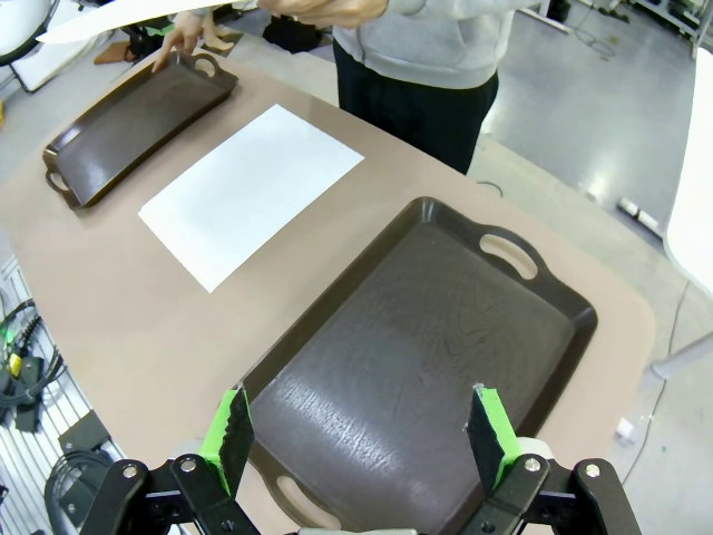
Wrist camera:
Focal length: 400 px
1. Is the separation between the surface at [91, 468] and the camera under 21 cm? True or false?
False
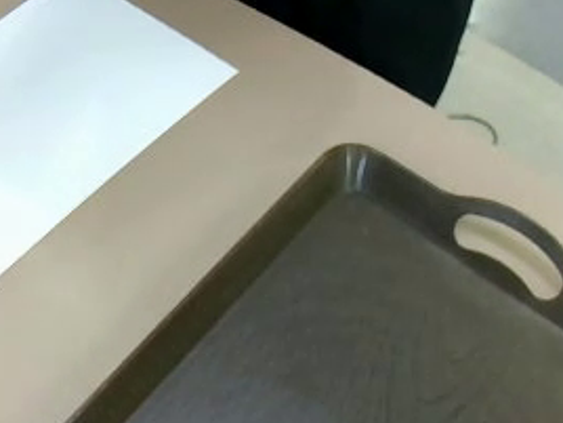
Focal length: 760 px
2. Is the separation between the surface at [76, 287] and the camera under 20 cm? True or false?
False
